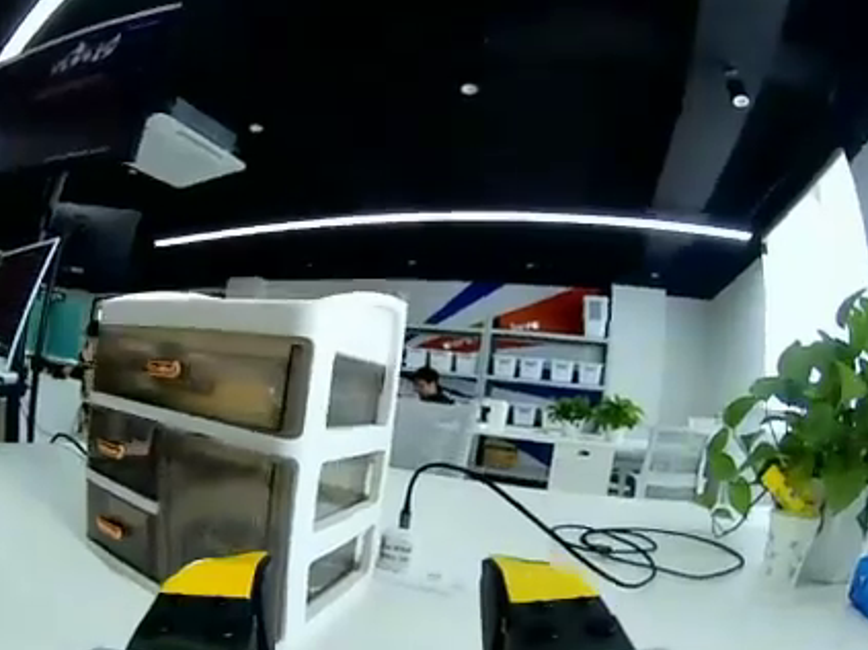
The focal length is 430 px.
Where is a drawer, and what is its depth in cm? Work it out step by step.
Pixel: (226, 378)
Edges: (195, 414), (206, 330)
Size in pixels = √((206 - 195)² + (414 - 330)²) = 85 px
True size ≈ 5.5 cm
Distance = focal length · true size / size in pixels = 430 · 5.5 / 85 = 27.8 cm
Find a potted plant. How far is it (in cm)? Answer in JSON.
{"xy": [614, 415], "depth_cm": 280.5}
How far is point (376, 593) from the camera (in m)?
0.350
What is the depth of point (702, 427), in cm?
221.8
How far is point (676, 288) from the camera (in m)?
4.384
